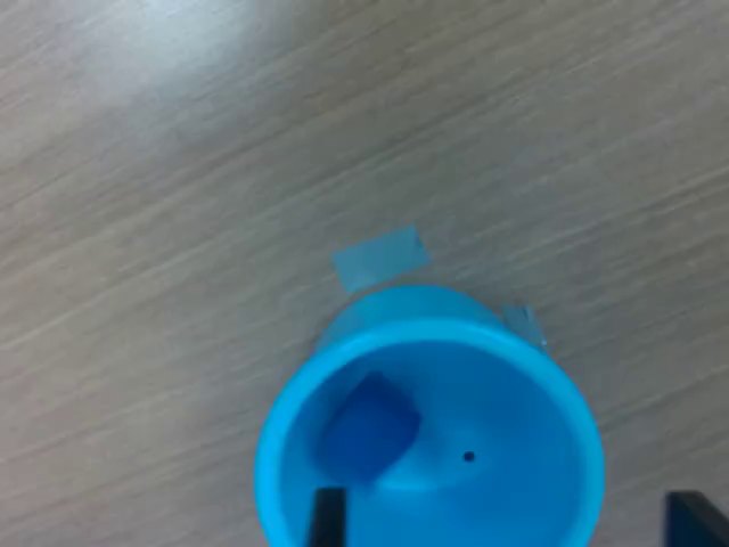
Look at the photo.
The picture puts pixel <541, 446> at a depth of 23.1 centimetres.
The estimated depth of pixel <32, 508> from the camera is 28.7 centimetres.
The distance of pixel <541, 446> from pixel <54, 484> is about 19.3 centimetres.
